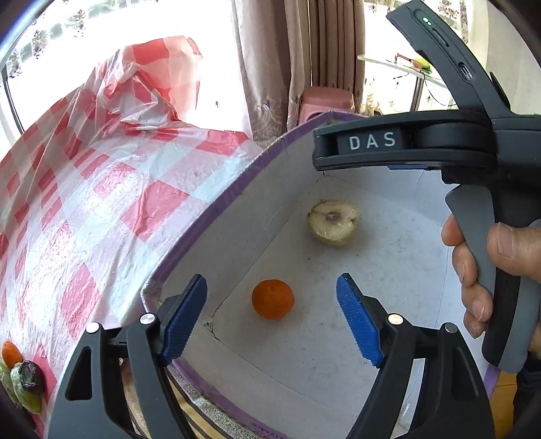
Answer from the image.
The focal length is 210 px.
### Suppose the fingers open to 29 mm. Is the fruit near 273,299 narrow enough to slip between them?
Nope.

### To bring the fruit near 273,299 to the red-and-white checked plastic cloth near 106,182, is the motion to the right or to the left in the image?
Left.

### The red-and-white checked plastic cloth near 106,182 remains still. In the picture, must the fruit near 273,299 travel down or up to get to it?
Up.

